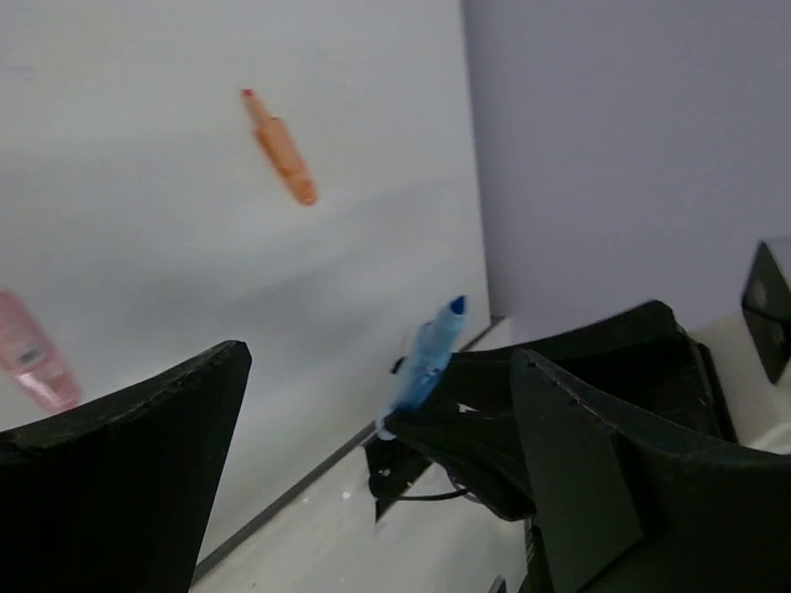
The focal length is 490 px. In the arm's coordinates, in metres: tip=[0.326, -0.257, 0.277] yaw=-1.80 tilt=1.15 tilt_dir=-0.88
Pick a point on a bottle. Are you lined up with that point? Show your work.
Bottle: at (31, 358)
Where the gripper would land, going straight down: (57, 308)
Error right in the image ≈ -0.019 m
Error up in the image ≈ -0.028 m
Image right, in the arm's axes = (cos(yaw), sin(yaw)) = (cos(-1.80), sin(-1.80)) = (-0.227, -0.974)
Image up, in the arm's axes = (-sin(yaw), cos(yaw)) = (0.974, -0.227)
Move = error right × image right + error up × image up = -0.019 × (-0.227, -0.974) + (-0.028) × (0.974, -0.227) = (-0.023, 0.025) m
Goal = tip + move = (0.326, -0.257) + (-0.023, 0.025) = (0.303, -0.232) m
Distance to move = √((-0.023)² + 0.025²) = 0.034 m
Lined up (within 0.02 m)? 0.034 ≥ 0.02, so no
